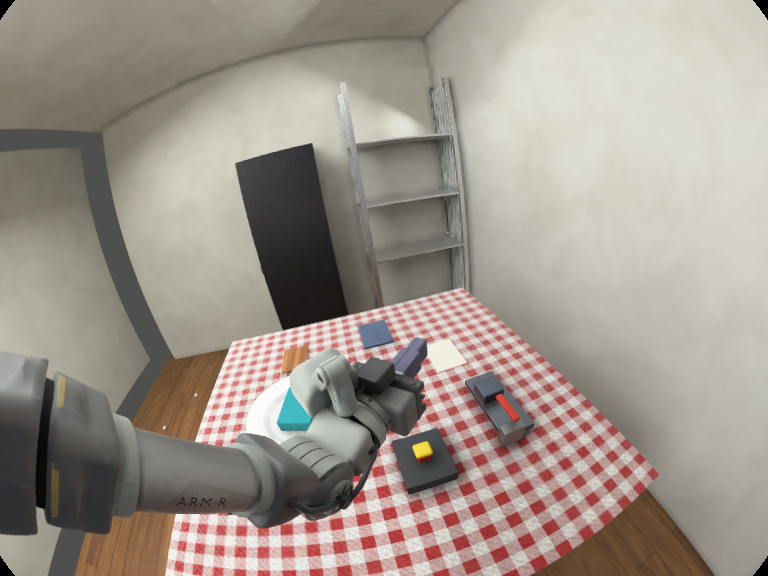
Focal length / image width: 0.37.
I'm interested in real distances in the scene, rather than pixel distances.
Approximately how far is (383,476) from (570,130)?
139.6 cm

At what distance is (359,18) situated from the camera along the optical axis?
1.309 m

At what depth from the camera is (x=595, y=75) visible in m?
0.642

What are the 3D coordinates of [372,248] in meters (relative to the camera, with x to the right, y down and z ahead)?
(-0.084, -0.288, 2.047)

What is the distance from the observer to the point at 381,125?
1.997 meters

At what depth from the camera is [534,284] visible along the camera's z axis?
4.887 feet

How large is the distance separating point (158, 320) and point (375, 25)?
125.84 inches

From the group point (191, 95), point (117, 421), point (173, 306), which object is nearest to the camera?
point (117, 421)

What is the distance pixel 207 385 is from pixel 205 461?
7.768ft

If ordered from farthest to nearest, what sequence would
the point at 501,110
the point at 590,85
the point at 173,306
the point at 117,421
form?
the point at 173,306 → the point at 501,110 → the point at 590,85 → the point at 117,421

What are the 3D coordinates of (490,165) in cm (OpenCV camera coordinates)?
(68.3, -78.6, 160.7)

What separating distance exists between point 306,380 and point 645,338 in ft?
4.012

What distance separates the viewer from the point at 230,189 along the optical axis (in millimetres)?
1924

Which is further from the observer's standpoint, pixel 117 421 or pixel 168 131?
pixel 168 131

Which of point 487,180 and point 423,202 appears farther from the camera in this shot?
point 423,202

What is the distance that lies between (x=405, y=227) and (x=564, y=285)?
1442mm

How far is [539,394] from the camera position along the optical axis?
584 millimetres

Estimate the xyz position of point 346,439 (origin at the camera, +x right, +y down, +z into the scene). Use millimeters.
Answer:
(-35, 143, 238)

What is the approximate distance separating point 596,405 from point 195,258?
3003mm

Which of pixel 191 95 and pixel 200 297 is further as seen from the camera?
pixel 200 297

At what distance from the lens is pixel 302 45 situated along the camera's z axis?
156.5cm

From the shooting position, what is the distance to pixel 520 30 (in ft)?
2.822

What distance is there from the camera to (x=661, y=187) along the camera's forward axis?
57.5 cm
